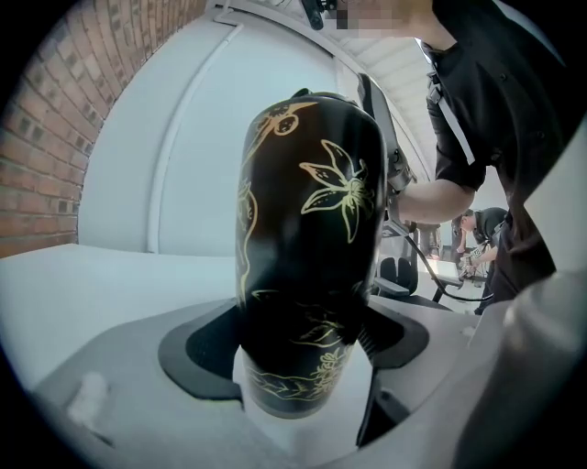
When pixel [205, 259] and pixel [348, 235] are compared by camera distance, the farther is pixel [205, 259].
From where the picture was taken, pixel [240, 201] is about 3 inches away.
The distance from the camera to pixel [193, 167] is 18 inches.
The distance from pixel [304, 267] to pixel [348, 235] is 1 inch.
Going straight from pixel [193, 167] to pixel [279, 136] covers 23 inches.
